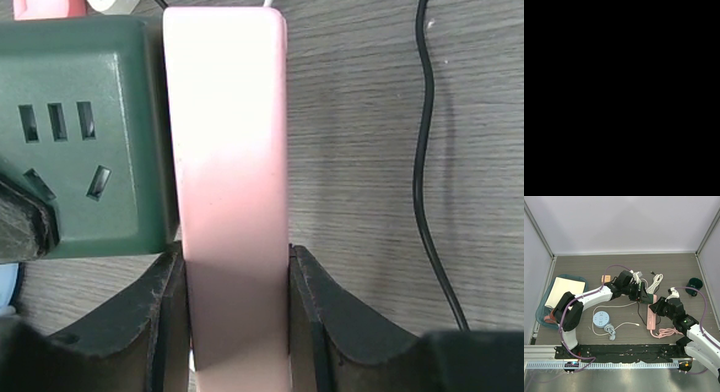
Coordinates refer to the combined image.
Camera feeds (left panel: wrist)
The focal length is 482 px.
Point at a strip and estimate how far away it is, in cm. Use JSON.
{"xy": [228, 151], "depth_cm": 11.4}
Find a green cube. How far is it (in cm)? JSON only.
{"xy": [44, 151], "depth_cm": 10.4}
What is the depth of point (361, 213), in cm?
22.2
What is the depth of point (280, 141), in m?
0.115
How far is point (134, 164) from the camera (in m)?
0.107
